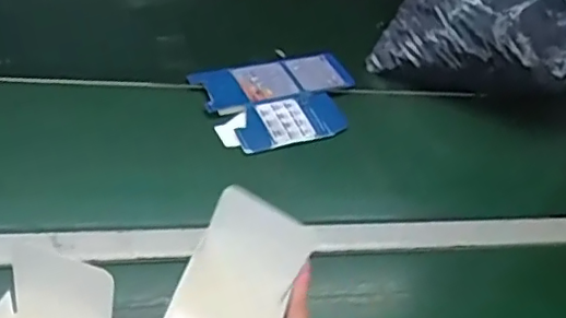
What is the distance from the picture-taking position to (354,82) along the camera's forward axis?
96.5 cm

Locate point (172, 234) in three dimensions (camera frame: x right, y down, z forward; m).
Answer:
(-0.123, 0.083, 0.711)

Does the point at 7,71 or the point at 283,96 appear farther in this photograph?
the point at 283,96

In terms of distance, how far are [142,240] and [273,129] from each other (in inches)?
9.48

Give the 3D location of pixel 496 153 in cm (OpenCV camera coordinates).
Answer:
(34.8, -0.9, 107.5)

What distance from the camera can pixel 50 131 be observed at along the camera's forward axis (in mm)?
775

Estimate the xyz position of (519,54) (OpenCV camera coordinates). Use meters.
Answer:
(0.330, -0.146, 0.924)

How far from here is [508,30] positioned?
919 millimetres

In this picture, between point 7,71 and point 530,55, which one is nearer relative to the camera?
point 7,71

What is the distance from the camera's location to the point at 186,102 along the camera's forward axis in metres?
0.853

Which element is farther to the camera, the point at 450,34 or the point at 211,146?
the point at 450,34

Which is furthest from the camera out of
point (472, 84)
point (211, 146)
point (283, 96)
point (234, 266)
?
point (472, 84)

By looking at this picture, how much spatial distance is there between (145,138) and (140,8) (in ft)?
0.781

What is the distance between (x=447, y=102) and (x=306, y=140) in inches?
11.37

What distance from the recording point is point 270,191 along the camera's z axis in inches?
32.39

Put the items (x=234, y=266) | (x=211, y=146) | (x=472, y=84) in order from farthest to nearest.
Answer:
(x=472, y=84) → (x=211, y=146) → (x=234, y=266)

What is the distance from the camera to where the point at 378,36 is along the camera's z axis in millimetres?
1014

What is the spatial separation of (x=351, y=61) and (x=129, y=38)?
33.0cm

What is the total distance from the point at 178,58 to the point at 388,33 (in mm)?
323

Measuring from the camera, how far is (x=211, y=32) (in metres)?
0.948

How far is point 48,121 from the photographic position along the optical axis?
0.783 metres

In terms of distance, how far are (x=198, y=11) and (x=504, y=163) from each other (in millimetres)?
554

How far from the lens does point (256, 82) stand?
89.5cm
